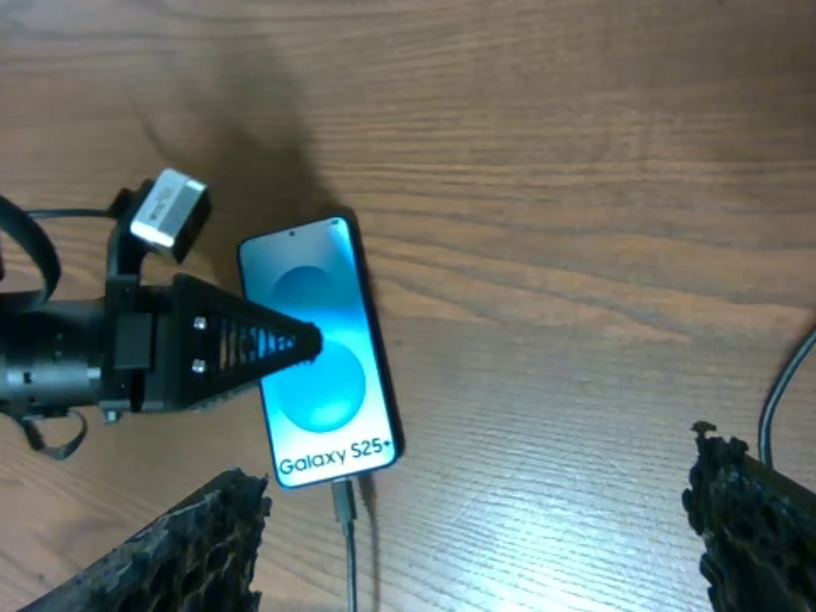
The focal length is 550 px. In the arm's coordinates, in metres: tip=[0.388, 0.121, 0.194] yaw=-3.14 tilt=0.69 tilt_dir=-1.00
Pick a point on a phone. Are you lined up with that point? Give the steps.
Phone: pixel (328, 396)
Where the gripper would land, going straight down: (617, 423)
Offset right in the image ≈ -0.167 m
Offset up in the image ≈ 0.009 m
Image right, in the arm's axes = (cos(yaw), sin(yaw)) = (cos(-3.14), sin(-3.14)) = (-1.000, -0.002)
Image up, in the arm's axes = (-sin(yaw), cos(yaw)) = (0.002, -1.000)
Move = offset right × image right + offset up × image up = -0.167 × (-1.000, -0.002) + 0.009 × (0.002, -1.000) = (0.167, -0.009) m
Goal = tip + move = (0.388, 0.121) + (0.167, -0.009) = (0.555, 0.112) m
Length of the move = √(0.167² + (-0.009)²) = 0.167 m
Lined up (within 0.02 m)? 0.167 ≥ 0.02, so no
